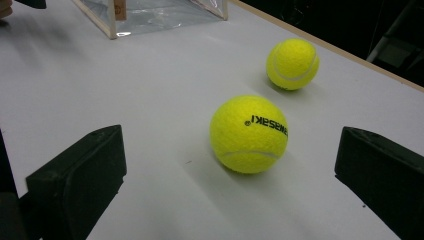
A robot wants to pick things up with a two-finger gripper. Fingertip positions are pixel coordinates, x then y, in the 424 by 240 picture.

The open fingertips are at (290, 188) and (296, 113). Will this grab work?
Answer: No

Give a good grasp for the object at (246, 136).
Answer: [[210, 113], [287, 165]]

